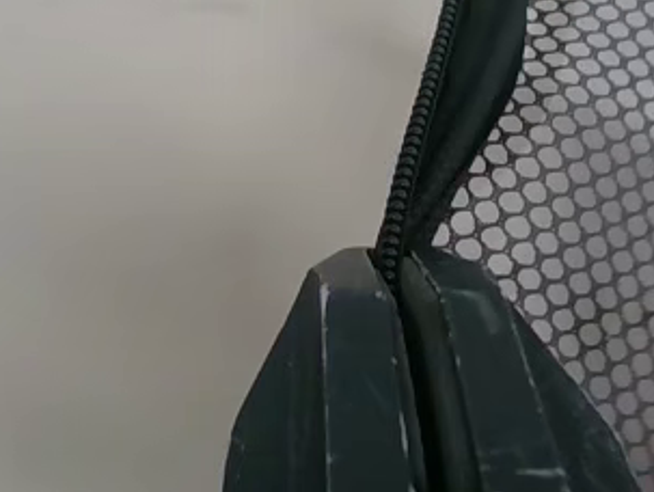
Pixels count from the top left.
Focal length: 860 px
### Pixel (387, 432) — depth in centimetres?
6.5 cm

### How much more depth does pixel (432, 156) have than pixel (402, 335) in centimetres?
2.2 cm

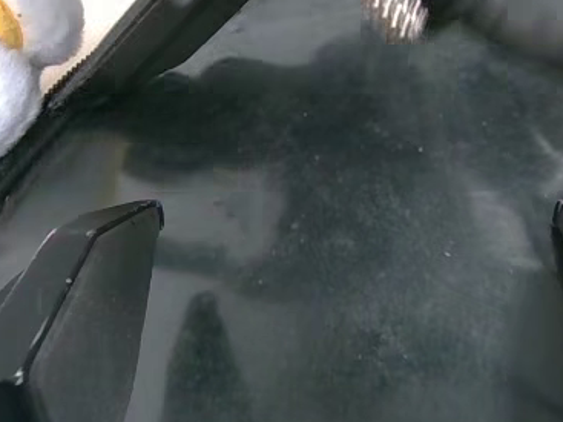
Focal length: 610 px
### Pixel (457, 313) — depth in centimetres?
9.9 cm

